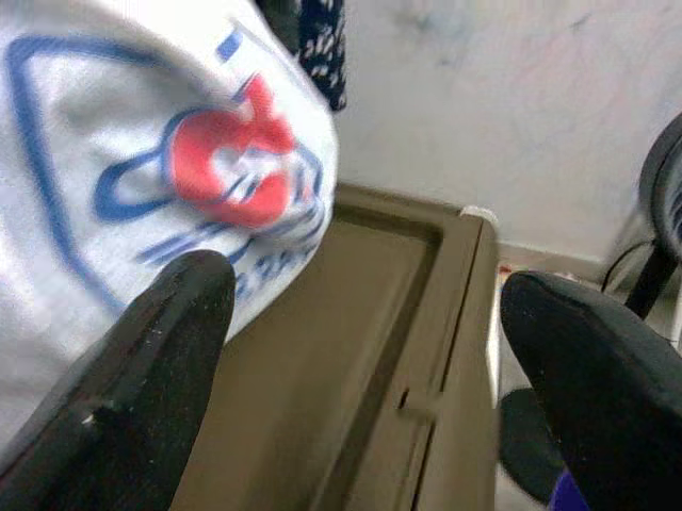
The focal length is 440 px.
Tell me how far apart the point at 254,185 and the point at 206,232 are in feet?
0.095

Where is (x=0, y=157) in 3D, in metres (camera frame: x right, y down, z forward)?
(-0.101, -0.029, 0.127)

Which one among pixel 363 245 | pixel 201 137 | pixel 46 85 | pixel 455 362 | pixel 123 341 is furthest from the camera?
pixel 363 245

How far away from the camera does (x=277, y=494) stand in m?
0.181

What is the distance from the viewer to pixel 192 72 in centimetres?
15.4

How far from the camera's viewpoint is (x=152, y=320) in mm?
68

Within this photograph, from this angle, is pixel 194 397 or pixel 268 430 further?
pixel 268 430

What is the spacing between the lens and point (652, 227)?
56.8 centimetres

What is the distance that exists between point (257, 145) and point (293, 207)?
1.31 inches

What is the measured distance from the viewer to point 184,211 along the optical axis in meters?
0.177

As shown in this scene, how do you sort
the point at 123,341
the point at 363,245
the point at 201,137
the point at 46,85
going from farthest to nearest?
the point at 363,245 > the point at 201,137 > the point at 46,85 > the point at 123,341

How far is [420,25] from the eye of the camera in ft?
3.985

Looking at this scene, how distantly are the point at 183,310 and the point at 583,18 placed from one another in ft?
4.507

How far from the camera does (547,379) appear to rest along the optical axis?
82 millimetres

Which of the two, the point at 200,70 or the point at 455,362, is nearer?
the point at 200,70

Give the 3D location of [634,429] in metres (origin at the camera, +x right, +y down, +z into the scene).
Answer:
(0.041, 0.025, 0.061)

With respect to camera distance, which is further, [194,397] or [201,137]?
[201,137]

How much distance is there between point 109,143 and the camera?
0.148 m

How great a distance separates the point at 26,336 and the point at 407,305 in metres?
0.195

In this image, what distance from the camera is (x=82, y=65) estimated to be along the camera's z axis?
0.444ft

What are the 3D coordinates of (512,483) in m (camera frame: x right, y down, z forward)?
(0.351, 0.474, 0.893)

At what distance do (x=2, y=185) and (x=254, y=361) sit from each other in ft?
0.473
